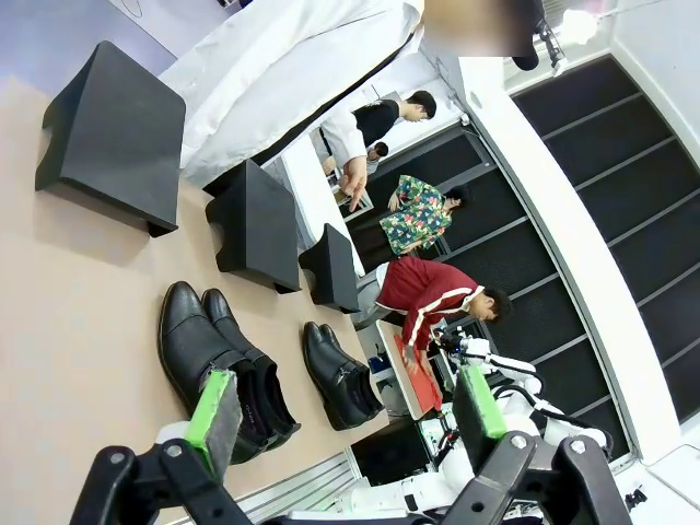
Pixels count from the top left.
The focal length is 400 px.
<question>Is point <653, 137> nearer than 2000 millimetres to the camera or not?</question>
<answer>no</answer>
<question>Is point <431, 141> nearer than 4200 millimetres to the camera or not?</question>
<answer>no</answer>
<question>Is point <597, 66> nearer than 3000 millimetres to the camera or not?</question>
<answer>no</answer>
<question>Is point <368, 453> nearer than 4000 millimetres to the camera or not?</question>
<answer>yes</answer>
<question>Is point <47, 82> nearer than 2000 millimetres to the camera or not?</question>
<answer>yes</answer>
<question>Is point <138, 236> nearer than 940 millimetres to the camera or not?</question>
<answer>yes</answer>
